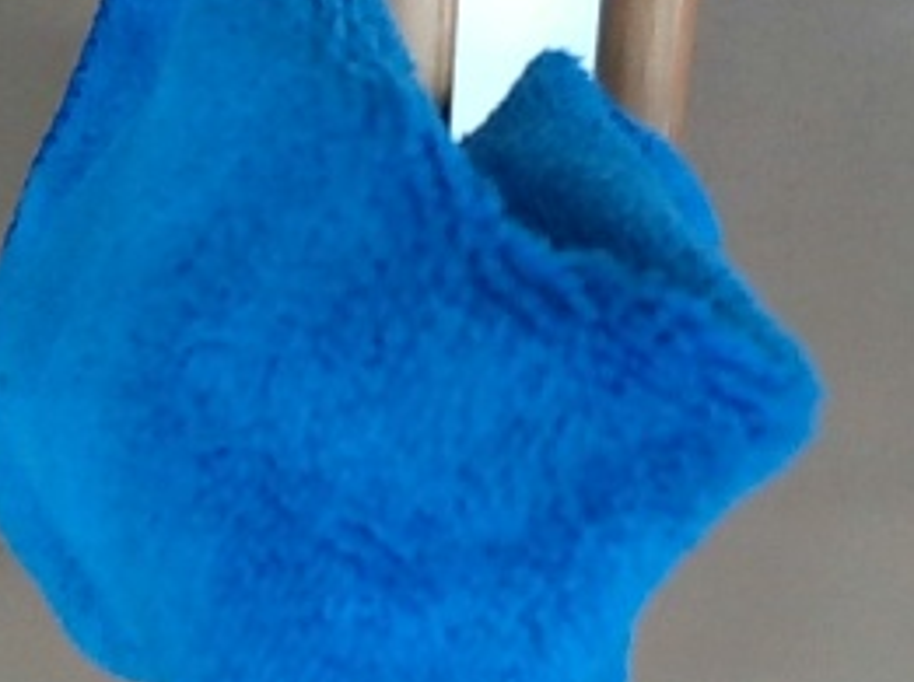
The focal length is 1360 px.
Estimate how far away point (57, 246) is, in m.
0.142
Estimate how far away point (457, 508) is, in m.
0.115
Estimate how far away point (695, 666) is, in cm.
38.8
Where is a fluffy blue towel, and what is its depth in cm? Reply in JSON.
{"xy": [358, 403], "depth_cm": 11.6}
